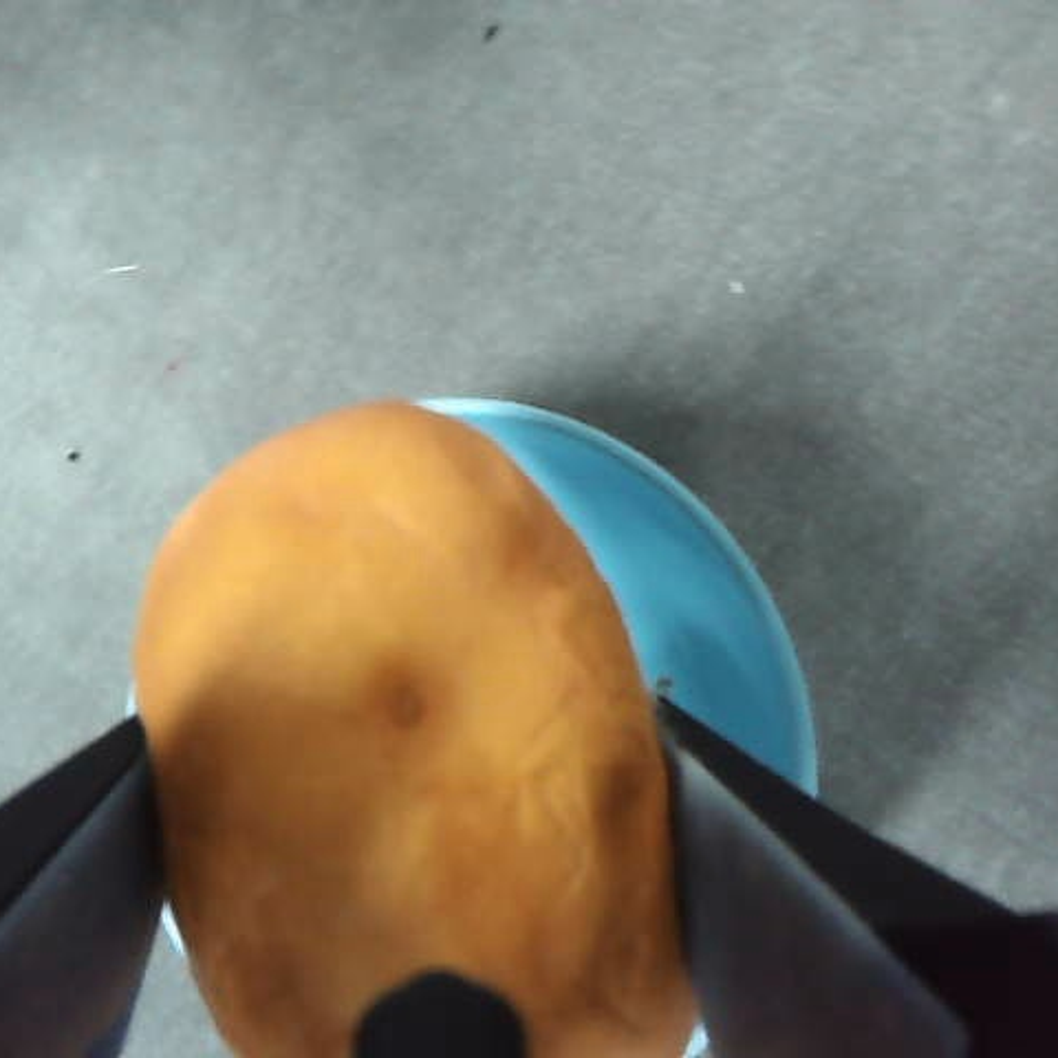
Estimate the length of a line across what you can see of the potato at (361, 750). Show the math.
Actual span ≈ 5.3 cm
Endpoints: (156, 777), (653, 714)
Apparent span = √((653 − 156)² + (777 − 714)²) = 501 px
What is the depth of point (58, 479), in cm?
25.6
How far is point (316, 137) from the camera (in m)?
0.24
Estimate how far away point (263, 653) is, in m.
0.10
